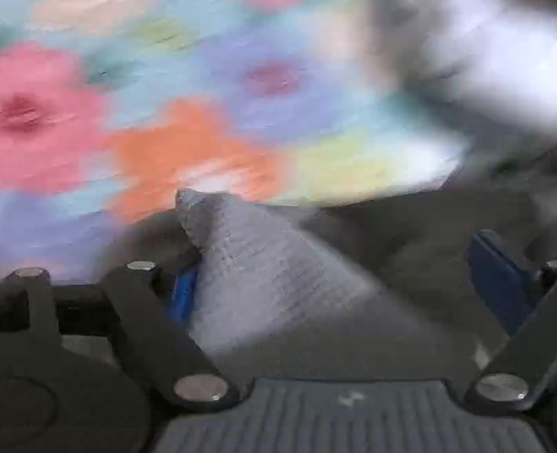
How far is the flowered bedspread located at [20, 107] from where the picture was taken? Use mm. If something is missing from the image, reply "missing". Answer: About 393 millimeters.
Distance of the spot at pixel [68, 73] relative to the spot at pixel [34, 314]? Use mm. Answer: About 408 millimeters.
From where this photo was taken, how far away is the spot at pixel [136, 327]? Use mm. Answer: About 85 millimeters.
